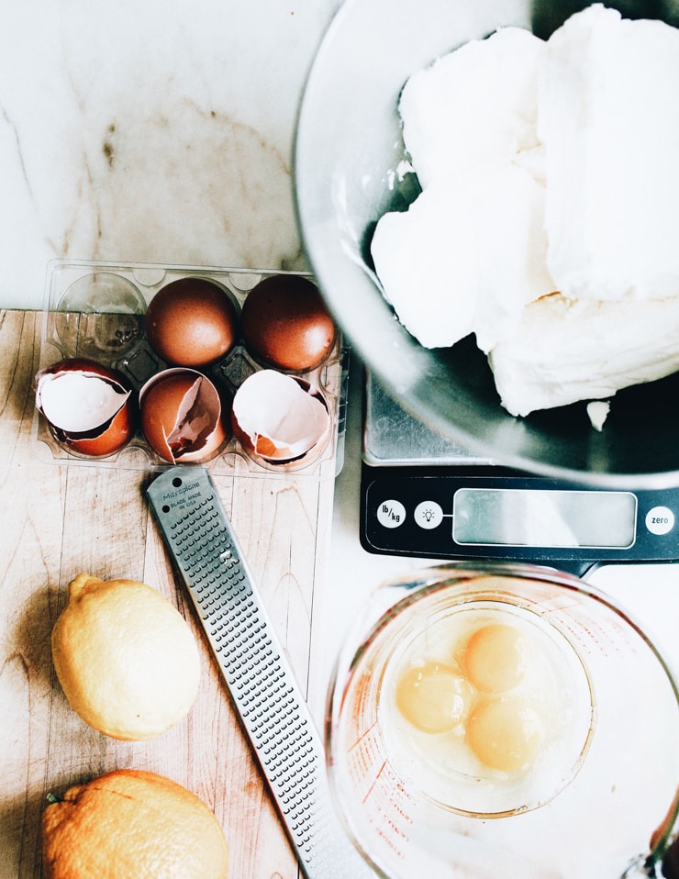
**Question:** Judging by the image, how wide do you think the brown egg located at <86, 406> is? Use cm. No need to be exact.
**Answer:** about 4 centimetres

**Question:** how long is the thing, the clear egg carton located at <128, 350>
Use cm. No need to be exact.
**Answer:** about 16 centimetres

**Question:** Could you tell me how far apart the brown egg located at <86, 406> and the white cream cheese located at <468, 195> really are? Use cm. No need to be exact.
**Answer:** about 20 centimetres

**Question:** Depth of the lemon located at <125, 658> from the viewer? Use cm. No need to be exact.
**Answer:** about 50 centimetres

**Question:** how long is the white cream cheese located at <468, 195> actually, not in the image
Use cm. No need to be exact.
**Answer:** about 13 centimetres

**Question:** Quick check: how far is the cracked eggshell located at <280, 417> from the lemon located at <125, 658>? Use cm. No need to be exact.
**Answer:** about 13 centimetres

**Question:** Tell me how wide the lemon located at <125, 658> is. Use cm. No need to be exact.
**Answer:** about 6 centimetres

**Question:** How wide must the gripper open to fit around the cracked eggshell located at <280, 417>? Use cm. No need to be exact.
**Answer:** about 5 centimetres

